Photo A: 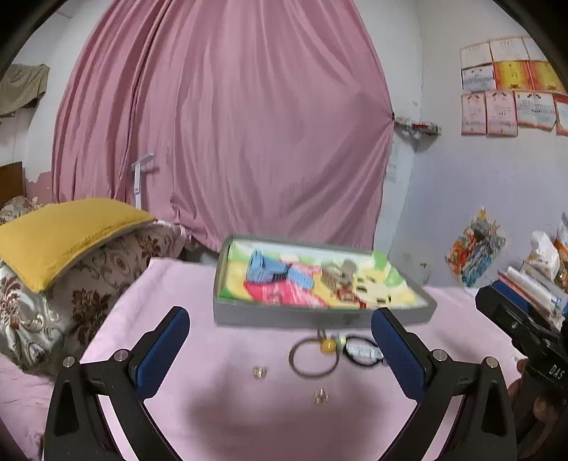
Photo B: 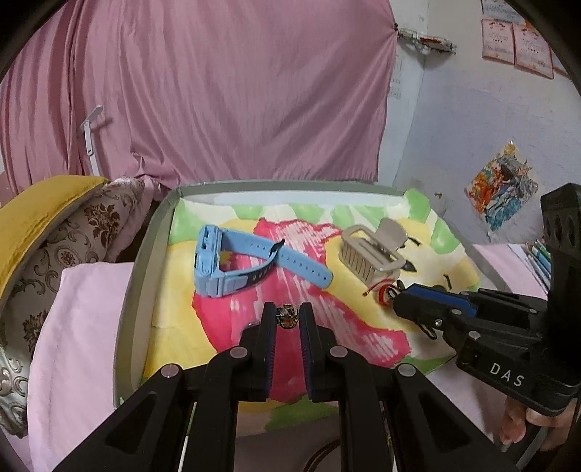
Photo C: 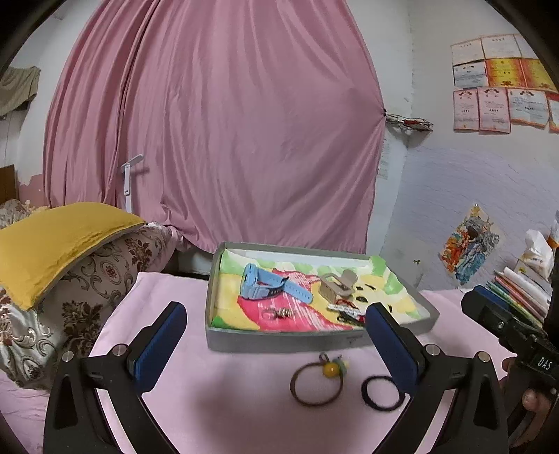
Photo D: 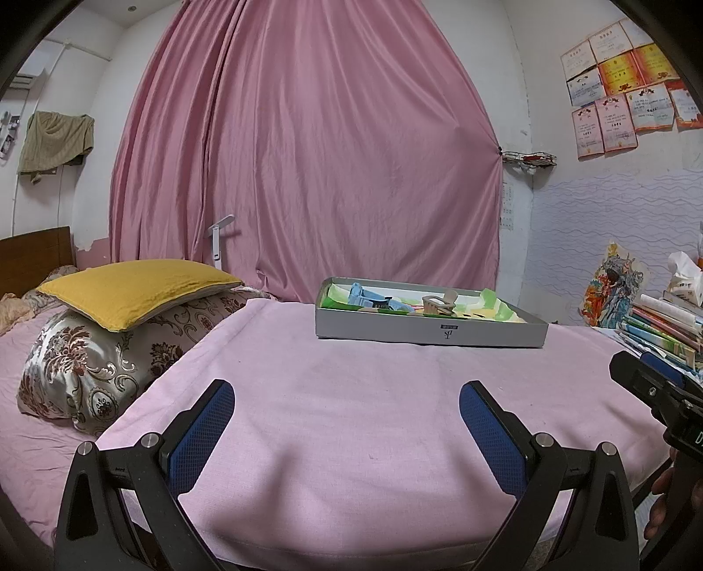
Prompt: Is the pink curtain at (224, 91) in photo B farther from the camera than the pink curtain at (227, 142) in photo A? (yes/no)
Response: no

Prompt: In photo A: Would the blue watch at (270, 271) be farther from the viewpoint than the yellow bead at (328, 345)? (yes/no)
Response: yes

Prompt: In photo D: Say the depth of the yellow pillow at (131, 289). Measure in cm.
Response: 44.1 centimeters

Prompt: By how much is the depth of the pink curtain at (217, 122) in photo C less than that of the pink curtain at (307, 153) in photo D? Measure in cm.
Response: 19.3 centimeters

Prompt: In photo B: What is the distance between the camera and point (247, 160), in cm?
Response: 101.6 centimeters

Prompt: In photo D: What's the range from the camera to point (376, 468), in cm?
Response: 14.6 centimeters

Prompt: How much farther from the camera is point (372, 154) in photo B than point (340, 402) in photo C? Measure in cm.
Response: 91.9 centimeters

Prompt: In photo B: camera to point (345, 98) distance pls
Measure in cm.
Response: 86.1 centimeters

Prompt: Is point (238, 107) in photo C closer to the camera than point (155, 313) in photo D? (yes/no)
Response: no

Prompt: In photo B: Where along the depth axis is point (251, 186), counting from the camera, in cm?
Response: 26.4 centimeters

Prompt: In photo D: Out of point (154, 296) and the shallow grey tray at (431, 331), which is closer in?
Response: the shallow grey tray at (431, 331)

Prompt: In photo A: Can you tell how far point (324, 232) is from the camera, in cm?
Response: 132.0 centimeters

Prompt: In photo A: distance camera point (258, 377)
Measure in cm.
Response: 17.9 centimeters

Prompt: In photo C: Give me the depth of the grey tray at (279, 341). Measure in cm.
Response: 20.2 centimeters

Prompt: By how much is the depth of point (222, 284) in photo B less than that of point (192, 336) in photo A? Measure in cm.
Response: 6.3 centimeters

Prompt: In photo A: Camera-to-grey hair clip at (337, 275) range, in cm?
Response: 36.0 centimeters

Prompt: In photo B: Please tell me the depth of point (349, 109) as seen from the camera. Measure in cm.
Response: 89.7 centimeters

